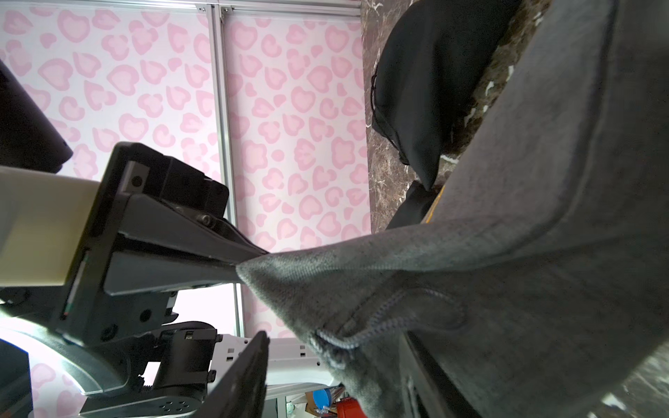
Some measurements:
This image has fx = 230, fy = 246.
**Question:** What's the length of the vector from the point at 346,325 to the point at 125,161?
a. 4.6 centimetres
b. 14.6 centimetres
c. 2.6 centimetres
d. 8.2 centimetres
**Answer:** b

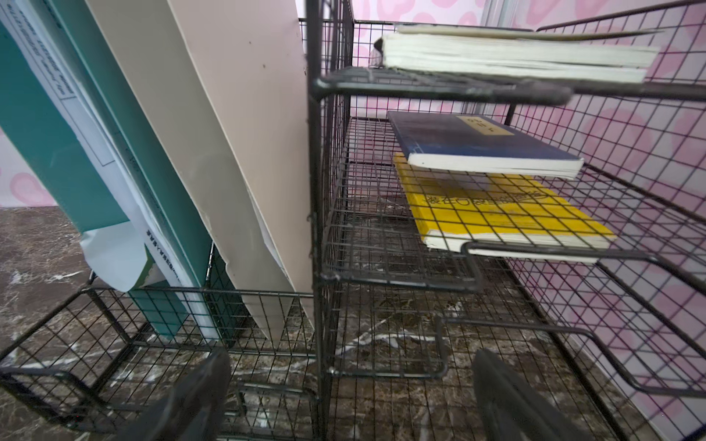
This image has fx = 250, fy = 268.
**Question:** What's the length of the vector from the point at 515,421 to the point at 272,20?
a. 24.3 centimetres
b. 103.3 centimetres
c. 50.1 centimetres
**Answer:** a

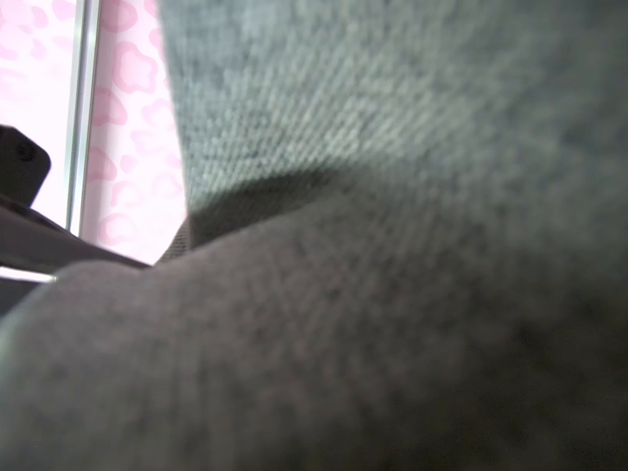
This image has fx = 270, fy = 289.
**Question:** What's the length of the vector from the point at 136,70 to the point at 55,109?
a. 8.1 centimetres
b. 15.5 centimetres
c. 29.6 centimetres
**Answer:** b

